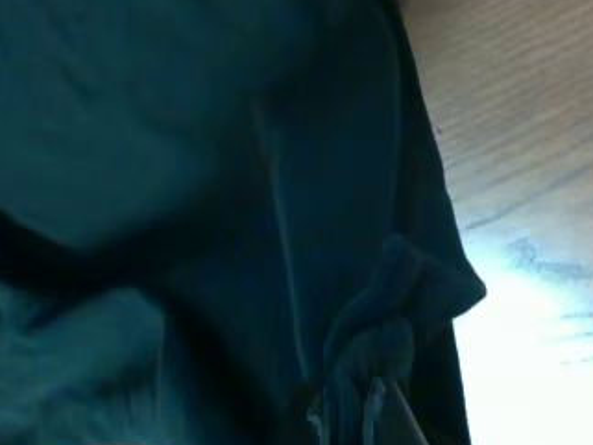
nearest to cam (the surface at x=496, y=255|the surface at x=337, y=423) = The surface at x=337, y=423.
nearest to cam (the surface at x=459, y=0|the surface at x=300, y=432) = The surface at x=300, y=432.
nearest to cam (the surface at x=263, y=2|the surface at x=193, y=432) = The surface at x=263, y=2.
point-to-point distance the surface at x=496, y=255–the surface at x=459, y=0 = 13.5cm.
